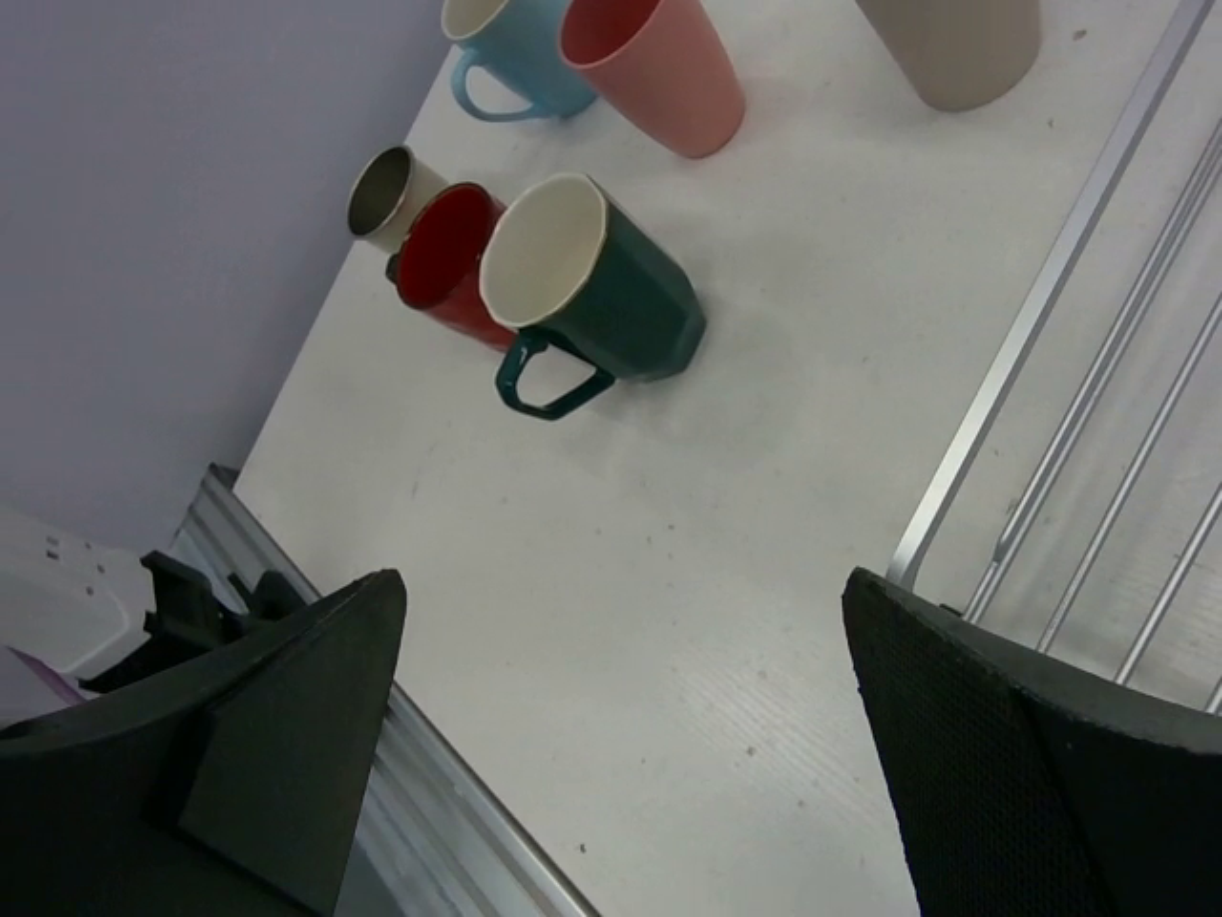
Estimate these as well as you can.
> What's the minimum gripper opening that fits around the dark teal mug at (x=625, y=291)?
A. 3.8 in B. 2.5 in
A.
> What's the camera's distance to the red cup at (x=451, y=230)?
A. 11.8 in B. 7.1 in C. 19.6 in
C.
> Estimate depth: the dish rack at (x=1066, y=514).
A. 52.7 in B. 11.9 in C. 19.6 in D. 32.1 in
B.
